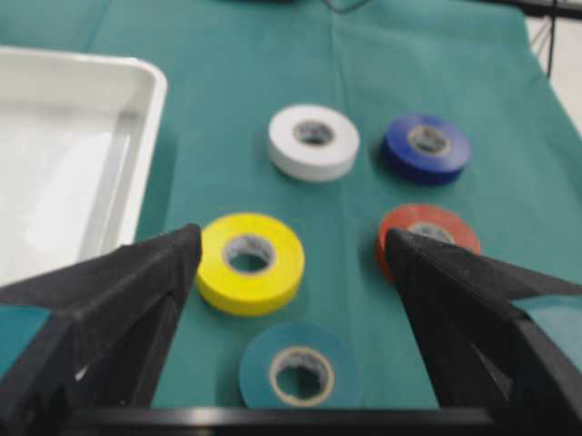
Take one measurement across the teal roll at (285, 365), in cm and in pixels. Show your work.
Real size ≈ 6.8 cm
Edge pixels: (240, 366), (356, 364)
Apparent size = √((356 - 240)² + (366 - 364)²) = 116 px
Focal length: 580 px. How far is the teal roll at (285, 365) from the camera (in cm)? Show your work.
Distance = focal length × real size / apparent size = 580 × 6.8 / 116 = 34.0 cm
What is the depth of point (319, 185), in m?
0.47
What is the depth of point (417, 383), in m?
0.36
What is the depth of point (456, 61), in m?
0.63
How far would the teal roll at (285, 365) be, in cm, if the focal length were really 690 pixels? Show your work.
Distance = focal length × real size / apparent size = 690 × 6.8 / 116 = 40.4 cm
